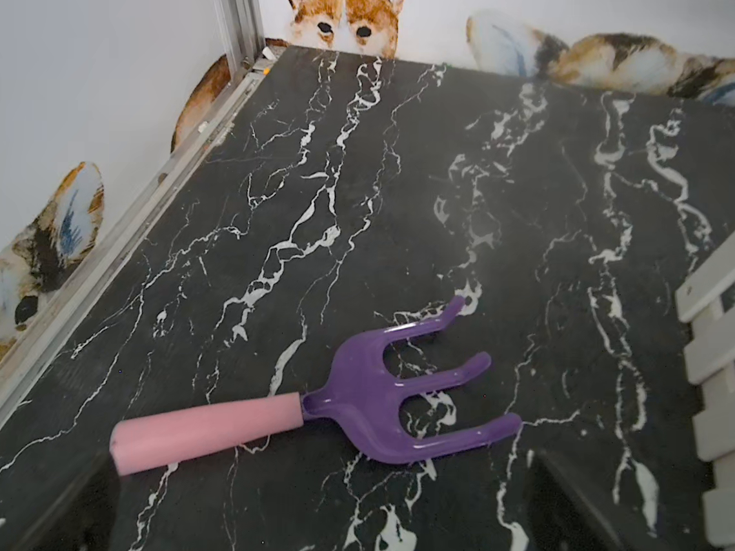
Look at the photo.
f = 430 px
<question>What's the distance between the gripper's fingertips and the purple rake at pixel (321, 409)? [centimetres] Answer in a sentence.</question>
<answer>The Euclidean distance from the gripper fingertips to the purple rake at pixel (321, 409) is 14.9 centimeters.</answer>
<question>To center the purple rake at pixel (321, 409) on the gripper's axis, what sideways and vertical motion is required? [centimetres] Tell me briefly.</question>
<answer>Shift 0.1 centimeters to the left and 10.2 centimeters down.</answer>
